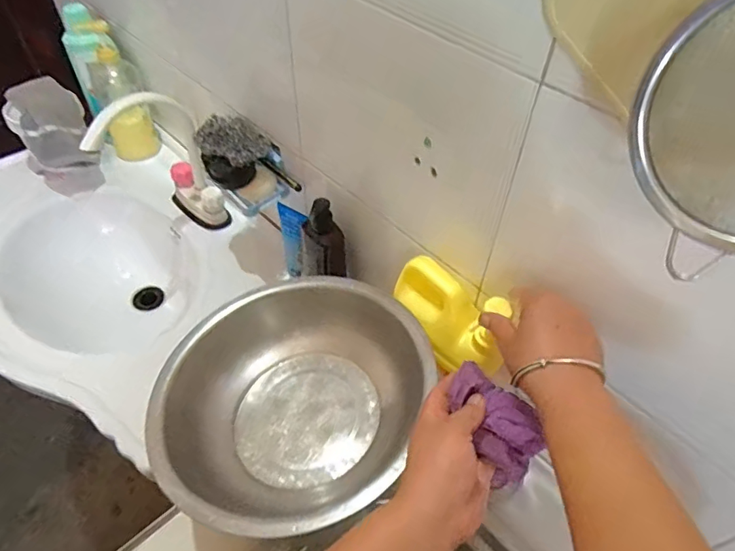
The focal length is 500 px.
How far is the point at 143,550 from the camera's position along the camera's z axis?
1.885 feet

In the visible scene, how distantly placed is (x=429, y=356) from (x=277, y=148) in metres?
0.442

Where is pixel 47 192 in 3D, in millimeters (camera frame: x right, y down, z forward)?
(-633, -163, 1019)

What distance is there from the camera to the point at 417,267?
56.9 centimetres

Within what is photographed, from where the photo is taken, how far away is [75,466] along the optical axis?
1.409 metres

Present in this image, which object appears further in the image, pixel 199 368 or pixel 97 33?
pixel 97 33

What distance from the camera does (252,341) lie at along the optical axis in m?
0.589

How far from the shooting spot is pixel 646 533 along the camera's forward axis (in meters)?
0.274

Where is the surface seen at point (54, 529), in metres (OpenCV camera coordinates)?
(-0.815, 0.663, 1.340)

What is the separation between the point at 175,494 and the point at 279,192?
0.477m

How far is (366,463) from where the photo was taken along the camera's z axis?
50.8 cm

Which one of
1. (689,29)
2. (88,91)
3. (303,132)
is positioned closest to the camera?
(689,29)

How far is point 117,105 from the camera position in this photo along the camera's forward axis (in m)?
0.775

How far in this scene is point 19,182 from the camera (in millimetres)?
1020

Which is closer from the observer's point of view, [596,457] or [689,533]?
[689,533]

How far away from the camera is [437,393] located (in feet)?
1.431

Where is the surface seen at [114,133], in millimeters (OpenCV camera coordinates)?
(-515, -288, 1044)

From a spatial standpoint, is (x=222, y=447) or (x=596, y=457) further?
(x=222, y=447)

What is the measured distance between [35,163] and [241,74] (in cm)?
46.2

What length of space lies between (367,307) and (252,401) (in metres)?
0.169

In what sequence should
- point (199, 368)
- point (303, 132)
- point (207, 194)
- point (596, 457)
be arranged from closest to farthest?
point (596, 457) < point (199, 368) < point (303, 132) < point (207, 194)

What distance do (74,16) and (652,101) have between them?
3.493 feet

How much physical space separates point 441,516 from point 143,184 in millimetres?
1053
